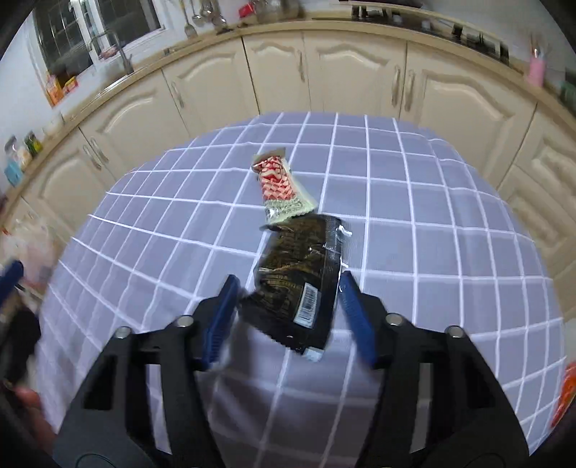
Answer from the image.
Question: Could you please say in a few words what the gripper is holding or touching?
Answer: A dark, shiny packet

Question: Find out if the spot at pixel (468,185) is farther than 0.32 m from the camera
(Y/N)
Answer: N

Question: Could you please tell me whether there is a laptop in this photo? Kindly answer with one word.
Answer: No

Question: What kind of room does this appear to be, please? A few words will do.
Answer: A kitchen

Question: Give me the range from the camera to the spot at (450,223).
Answer: ~0.129 m

